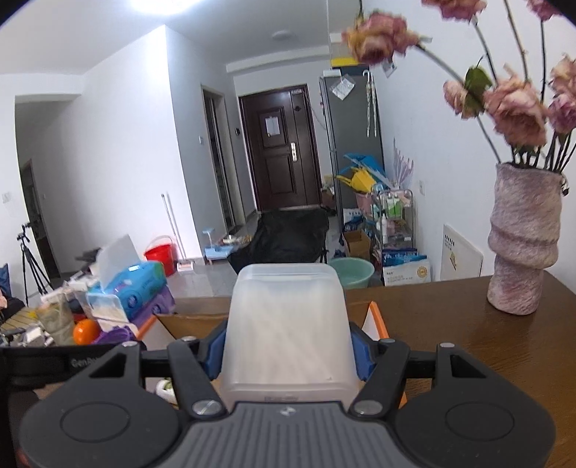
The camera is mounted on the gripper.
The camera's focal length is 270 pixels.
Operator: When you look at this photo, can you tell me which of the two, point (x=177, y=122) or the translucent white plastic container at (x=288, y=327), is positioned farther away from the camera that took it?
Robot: point (x=177, y=122)
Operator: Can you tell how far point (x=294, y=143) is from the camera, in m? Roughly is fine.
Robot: 4.47
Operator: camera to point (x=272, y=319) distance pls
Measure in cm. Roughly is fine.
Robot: 11
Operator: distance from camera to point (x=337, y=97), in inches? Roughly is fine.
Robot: 102
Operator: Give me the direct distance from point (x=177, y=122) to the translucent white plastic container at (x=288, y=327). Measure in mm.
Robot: 2885
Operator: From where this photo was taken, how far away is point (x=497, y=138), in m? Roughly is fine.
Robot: 0.69
